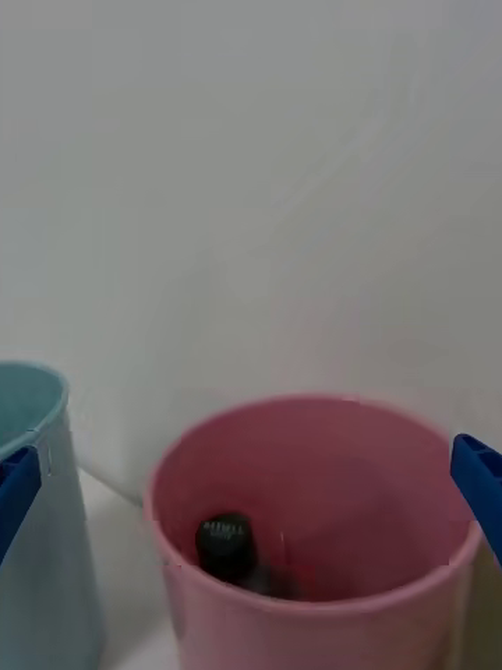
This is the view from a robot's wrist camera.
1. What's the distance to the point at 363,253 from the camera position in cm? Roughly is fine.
32cm
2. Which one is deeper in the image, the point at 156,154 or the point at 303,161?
the point at 156,154
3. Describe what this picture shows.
A pink bin with a black-topped object inside stands next to a light blue bin in front of a plain pale wall, with blue gripper fingertips at the left and right edges.
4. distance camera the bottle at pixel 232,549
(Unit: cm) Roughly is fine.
32cm
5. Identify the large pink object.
A round, open-topped bin
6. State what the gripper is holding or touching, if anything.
Nothing
